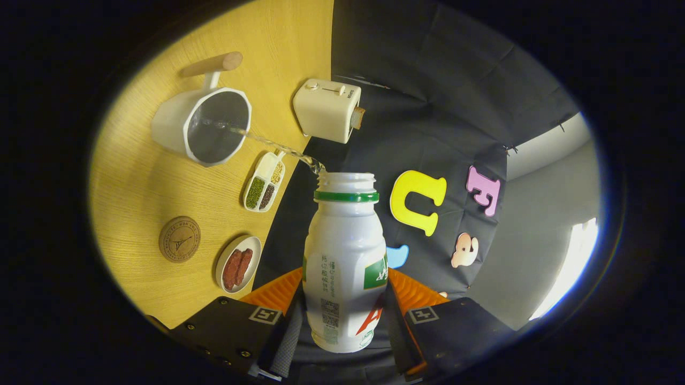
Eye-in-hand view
Give the 3D distance separating the bottle @ (345, 262) and the surface at (375, 142). 73.3 cm
Who is nearer to the camera, the surface at (457, 296) or the surface at (366, 191)? the surface at (366, 191)
Camera-to-bottle @ (345, 262) range? 8.9 cm
Can you tell how far the surface at (421, 197) is from the camera? 72.1 cm
Say which is nearer to the lens: the surface at (470, 179) or the surface at (229, 304). the surface at (229, 304)
How far is the surface at (375, 142) from where the picture was taken? 73.2 cm
Report the point-to-point distance between the surface at (366, 191) and the surface at (229, 304). 10.9 cm
Depth of the surface at (477, 160) from the viewer? 75.6 cm
